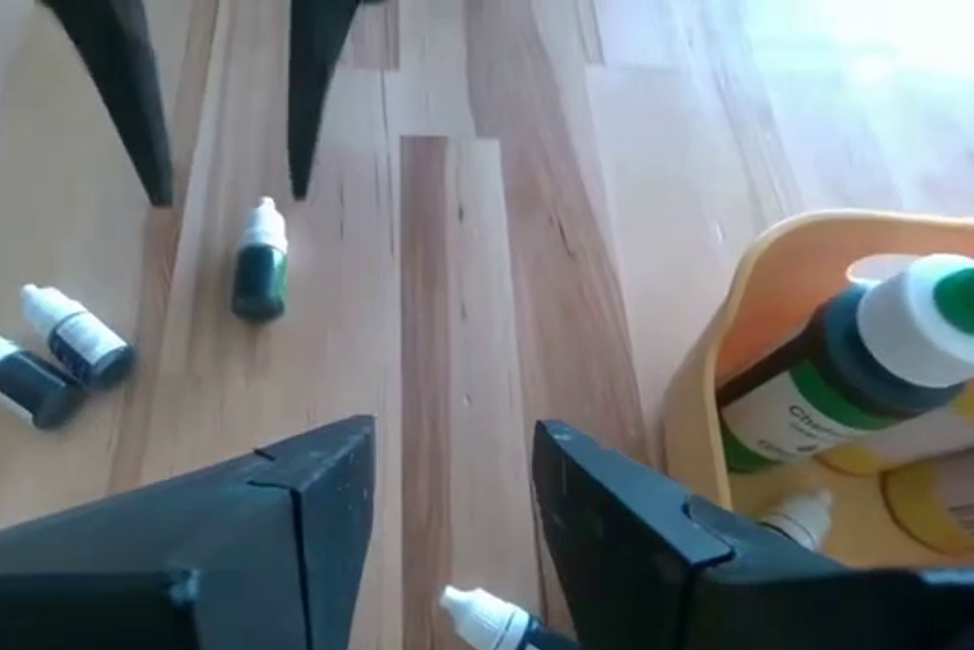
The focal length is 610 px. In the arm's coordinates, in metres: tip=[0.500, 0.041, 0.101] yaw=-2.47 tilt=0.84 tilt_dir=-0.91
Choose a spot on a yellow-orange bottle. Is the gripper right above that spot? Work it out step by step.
Yellow-orange bottle: pixel (941, 487)
Going straight down, the gripper lands at: (432, 543)
Offset right in the picture ~ 0.159 m
Offset up in the picture ~ 0.014 m
Picture right, in the arm's axes = (cos(yaw), sin(yaw)) = (cos(-2.47), sin(-2.47)) = (-0.783, -0.622)
Picture up, in the arm's axes = (-sin(yaw), cos(yaw)) = (0.622, -0.783)
Move = offset right * picture right + offset up * picture up = 0.159 * (-0.783, -0.622) + 0.014 * (0.622, -0.783) = (-0.116, -0.110) m
New position = tip + move = (0.500, 0.041) + (-0.116, -0.110) = (0.384, -0.069) m
Distance to move = sqrt((-0.116)**2 + (-0.110)**2) = 0.160 m
Lined up (within 0.02 m)? 0.160 >= 0.02, so no
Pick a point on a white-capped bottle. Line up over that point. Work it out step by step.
White-capped bottle: pixel (96, 354)
Going straight down, the gripper lands at: (432, 543)
Offset right in the picture ~ -0.112 m
Offset up in the picture ~ 0.055 m
Picture right, in the arm's axes = (cos(yaw), sin(yaw)) = (cos(-2.47), sin(-2.47)) = (-0.783, -0.622)
Picture up, in the arm's axes = (-sin(yaw), cos(yaw)) = (0.622, -0.783)
Move = offset right * picture right + offset up * picture up = -0.112 * (-0.783, -0.622) + 0.055 * (0.622, -0.783) = (0.122, 0.027) m
New position = tip + move = (0.500, 0.041) + (0.122, 0.027) = (0.622, 0.068) m
Distance to move = sqrt(0.122**2 + 0.027**2) = 0.125 m
Already lined up (within 0.02 m)? 0.125 >= 0.02, so no
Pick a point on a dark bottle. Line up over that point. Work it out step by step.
Dark bottle: pixel (42, 394)
Going straight down, the gripper lands at: (432, 543)
Offset right in the picture ~ -0.127 m
Offset up in the picture ~ 0.041 m
Picture right, in the arm's axes = (cos(yaw), sin(yaw)) = (cos(-2.47), sin(-2.47)) = (-0.783, -0.622)
Picture up, in the arm's axes = (-sin(yaw), cos(yaw)) = (0.622, -0.783)
Move = offset right * picture right + offset up * picture up = -0.127 * (-0.783, -0.622) + 0.041 * (0.622, -0.783) = (0.125, 0.047) m
New position = tip + move = (0.500, 0.041) + (0.125, 0.047) = (0.625, 0.088) m
Distance to move = sqrt(0.125**2 + 0.047**2) = 0.134 m
Already lined up (within 0.02 m)? 0.134 >= 0.02, so no
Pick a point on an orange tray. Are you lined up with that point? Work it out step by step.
Orange tray: pixel (791, 274)
Going straight down, the gripper lands at: (432, 543)
Offset right in the picture ~ 0.105 m
Offset up in the picture ~ 0.067 m
Picture right, in the arm's axes = (cos(yaw), sin(yaw)) = (cos(-2.47), sin(-2.47)) = (-0.783, -0.622)
Picture up, in the arm's axes = (-sin(yaw), cos(yaw)) = (0.622, -0.783)
Move = offset right * picture right + offset up * picture up = 0.105 * (-0.783, -0.622) + 0.067 * (0.622, -0.783) = (-0.041, -0.118) m
New position = tip + move = (0.500, 0.041) + (-0.041, -0.118) = (0.459, -0.077) m
Distance to move = sqrt((-0.041)**2 + (-0.118)**2) = 0.125 m
Lined up (within 0.02 m)? 0.125 >= 0.02, so no
